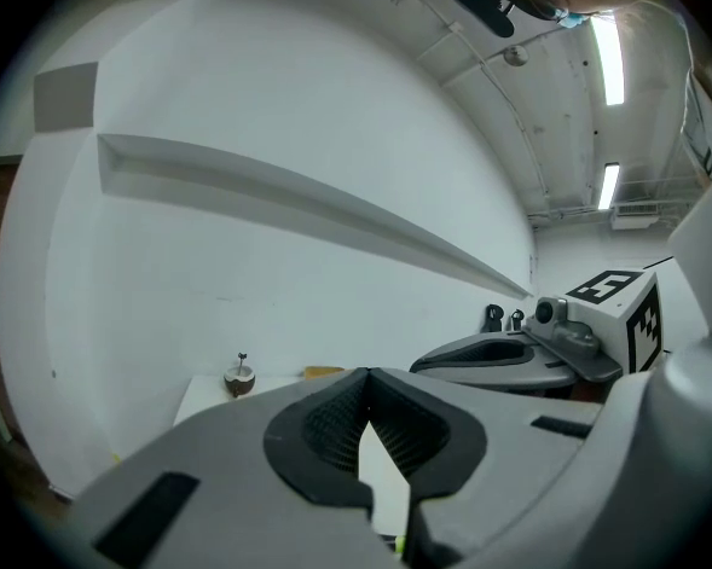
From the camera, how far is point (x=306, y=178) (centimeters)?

It's 59.4 cm away.

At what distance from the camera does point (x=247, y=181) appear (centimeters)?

Close to 60.9 cm.

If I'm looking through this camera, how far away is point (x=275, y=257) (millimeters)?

Maybe 685 mm.

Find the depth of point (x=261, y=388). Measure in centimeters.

Somewhere near 56.8 cm.

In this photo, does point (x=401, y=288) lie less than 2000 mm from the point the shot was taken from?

yes

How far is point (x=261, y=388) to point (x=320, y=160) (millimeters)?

It comes to 867 mm.

